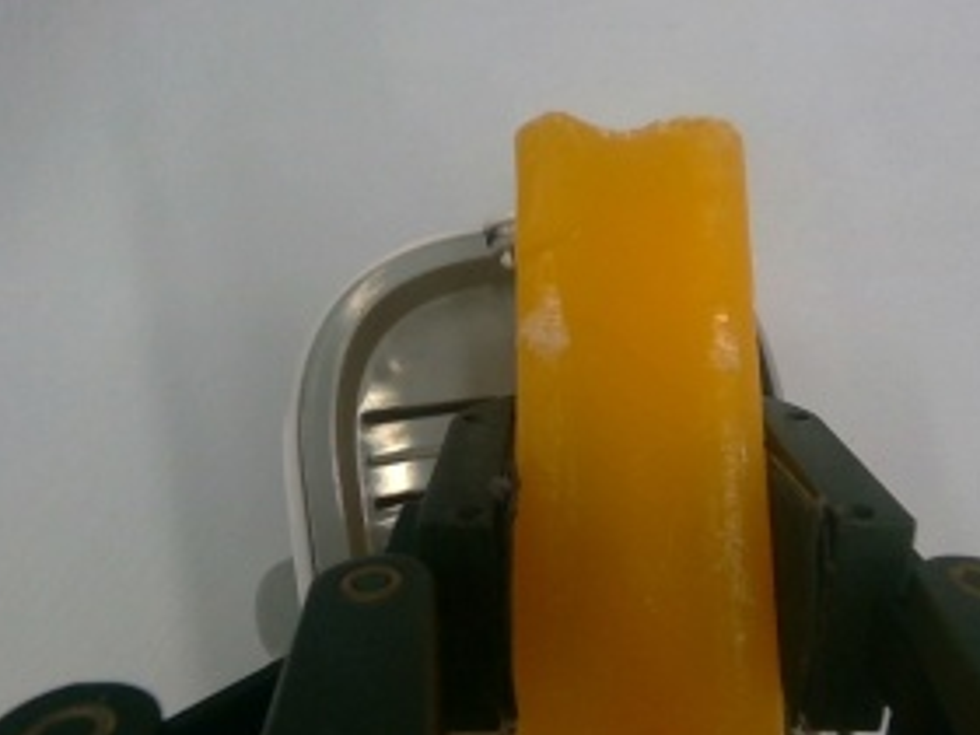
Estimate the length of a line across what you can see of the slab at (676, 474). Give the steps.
Physical size ≈ 2.6 cm
Opposite edges: (520, 480), (765, 472)
Size in pixels = √((765 - 520)² + (480 - 472)²) = 245 px
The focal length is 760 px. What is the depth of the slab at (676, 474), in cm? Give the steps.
Depth = focal length × physical size / size in pixels = 760 × 2.6 / 245 = 8.1 cm
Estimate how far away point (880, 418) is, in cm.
18.5
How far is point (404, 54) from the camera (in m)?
0.199
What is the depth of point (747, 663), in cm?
7.7
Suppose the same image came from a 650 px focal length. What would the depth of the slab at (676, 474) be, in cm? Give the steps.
Depth = focal length × physical size / size in pixels = 650 × 2.6 / 245 = 6.9 cm
